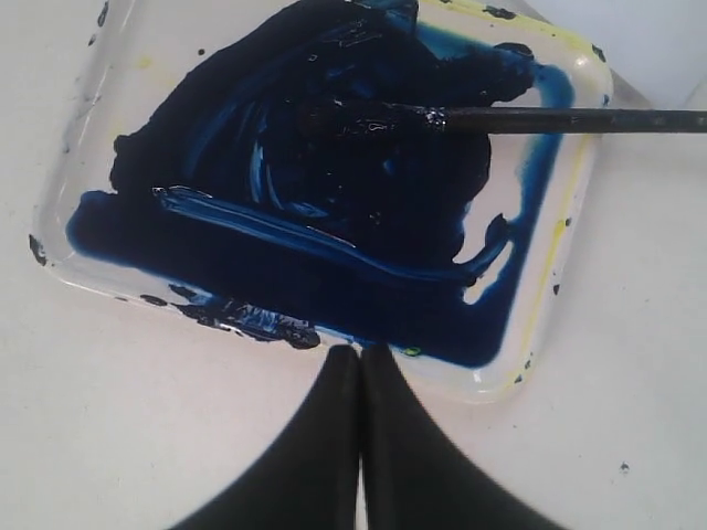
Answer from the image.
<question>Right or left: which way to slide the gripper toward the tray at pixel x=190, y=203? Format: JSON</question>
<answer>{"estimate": "left"}</answer>
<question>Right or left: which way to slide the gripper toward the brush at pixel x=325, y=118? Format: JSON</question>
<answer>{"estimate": "left"}</answer>
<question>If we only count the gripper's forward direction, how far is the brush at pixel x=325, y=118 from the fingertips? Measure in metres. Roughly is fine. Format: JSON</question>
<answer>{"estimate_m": 0.19}</answer>
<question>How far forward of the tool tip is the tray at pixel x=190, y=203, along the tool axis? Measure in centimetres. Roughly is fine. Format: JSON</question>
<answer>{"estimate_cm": 17}</answer>
